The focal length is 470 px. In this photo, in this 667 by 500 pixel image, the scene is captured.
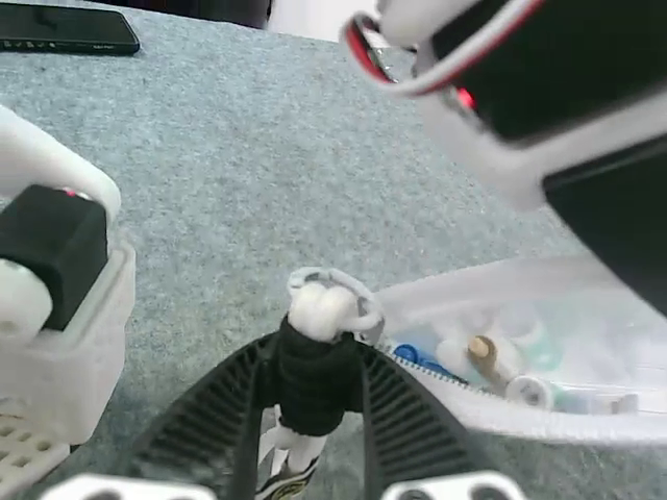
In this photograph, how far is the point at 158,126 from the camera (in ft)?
1.187

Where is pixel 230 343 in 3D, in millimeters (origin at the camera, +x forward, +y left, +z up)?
(261, 62, -51)

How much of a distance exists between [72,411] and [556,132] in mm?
169

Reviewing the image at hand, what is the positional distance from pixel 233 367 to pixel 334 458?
14.9 cm

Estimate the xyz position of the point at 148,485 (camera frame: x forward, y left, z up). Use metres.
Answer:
(0.071, 0.029, -0.035)

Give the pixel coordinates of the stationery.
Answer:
(490,365)

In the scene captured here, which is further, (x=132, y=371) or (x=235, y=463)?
(x=132, y=371)

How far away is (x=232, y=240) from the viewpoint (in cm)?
31.0

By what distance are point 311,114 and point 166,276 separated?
224 millimetres

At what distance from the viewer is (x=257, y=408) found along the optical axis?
106mm

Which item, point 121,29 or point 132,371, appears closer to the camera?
point 132,371

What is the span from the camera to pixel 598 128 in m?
0.070

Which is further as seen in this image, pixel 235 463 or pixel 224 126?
pixel 224 126

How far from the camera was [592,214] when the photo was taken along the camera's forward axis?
0.078m

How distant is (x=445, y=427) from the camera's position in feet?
0.297

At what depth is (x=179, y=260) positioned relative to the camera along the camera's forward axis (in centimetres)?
28.7

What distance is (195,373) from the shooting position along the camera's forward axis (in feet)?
0.801

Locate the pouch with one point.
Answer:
[584,345]

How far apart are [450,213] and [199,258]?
0.698 feet
